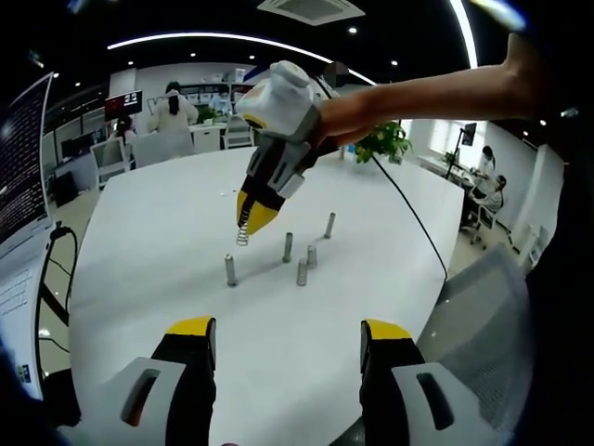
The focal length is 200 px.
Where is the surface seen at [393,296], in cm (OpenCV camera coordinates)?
(17.4, 11.1, 29.6)

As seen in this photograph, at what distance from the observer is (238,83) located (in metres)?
4.29

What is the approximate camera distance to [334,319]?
25.7 centimetres

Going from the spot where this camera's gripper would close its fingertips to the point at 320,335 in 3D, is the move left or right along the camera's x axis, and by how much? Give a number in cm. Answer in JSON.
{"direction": "right", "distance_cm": 3.4}

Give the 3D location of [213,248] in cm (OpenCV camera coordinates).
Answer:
(-15.2, 3.1, 35.2)

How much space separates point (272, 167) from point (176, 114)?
2.44m

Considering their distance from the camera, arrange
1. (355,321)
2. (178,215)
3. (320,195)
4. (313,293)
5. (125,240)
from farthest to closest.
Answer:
(320,195) > (178,215) > (125,240) > (313,293) > (355,321)

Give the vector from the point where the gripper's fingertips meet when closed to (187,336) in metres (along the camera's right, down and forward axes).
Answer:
(-0.053, -0.009, -0.042)

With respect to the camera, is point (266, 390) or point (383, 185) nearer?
point (266, 390)

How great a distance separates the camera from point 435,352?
0.22 m

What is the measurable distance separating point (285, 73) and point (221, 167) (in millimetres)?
713

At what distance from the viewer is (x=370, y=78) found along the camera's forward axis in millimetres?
4416

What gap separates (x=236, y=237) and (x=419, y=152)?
5.82 meters

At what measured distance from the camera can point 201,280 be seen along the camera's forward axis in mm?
286

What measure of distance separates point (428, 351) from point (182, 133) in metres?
1.58

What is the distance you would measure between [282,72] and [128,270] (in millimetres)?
388

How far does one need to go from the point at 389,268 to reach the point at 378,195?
16.00 inches

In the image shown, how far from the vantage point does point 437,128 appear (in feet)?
12.15

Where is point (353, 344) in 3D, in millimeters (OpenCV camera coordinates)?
(81, 150, 224)

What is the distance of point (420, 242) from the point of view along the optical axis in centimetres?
44.9

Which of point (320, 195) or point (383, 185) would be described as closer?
point (320, 195)

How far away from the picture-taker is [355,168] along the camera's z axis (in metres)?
0.98

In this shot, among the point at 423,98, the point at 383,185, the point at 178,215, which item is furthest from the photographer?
the point at 383,185

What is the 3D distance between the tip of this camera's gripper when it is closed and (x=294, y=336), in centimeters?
13.8

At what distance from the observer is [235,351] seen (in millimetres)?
201

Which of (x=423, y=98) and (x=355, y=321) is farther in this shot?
(x=355, y=321)

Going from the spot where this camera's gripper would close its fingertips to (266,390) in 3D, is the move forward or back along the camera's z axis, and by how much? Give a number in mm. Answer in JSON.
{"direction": "forward", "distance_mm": 50}
